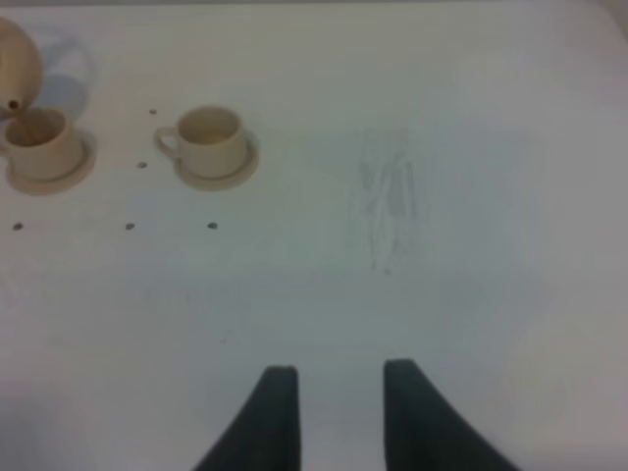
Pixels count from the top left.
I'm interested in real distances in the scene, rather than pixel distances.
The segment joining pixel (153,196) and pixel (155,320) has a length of five inches.
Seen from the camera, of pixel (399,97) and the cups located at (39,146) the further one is pixel (399,97).
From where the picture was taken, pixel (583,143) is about twenty-one inches away.
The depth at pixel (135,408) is fifteen inches.
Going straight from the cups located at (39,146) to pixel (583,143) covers eighteen inches.
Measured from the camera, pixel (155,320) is seventeen inches away.
